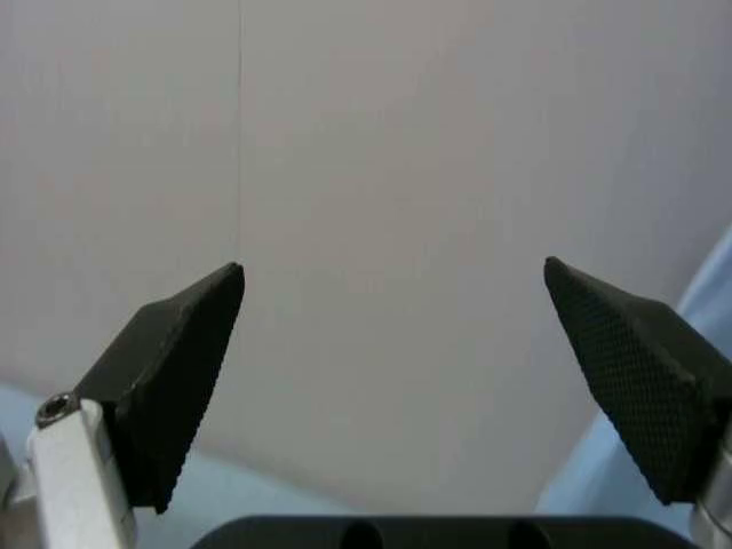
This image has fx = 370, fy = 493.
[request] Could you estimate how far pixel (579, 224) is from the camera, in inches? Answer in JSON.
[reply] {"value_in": 19.0}
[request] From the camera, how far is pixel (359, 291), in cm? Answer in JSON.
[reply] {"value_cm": 56.5}
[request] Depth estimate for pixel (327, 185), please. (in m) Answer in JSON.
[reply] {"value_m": 0.552}
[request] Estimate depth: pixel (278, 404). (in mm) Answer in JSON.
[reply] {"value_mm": 628}
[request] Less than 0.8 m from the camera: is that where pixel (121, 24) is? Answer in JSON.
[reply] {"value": true}
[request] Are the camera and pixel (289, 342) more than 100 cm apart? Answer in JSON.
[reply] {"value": false}
